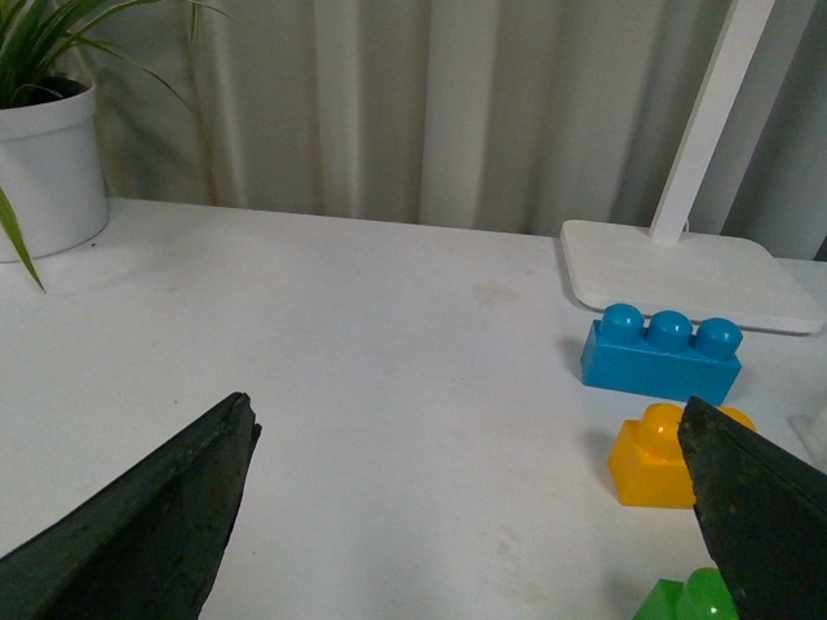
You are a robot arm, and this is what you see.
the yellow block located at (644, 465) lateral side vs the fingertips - Right
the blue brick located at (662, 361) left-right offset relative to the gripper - Right: 0.16 metres
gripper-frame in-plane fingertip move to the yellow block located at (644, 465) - Right: 0.11 metres and down: 0.14 metres
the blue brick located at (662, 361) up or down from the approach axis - Down
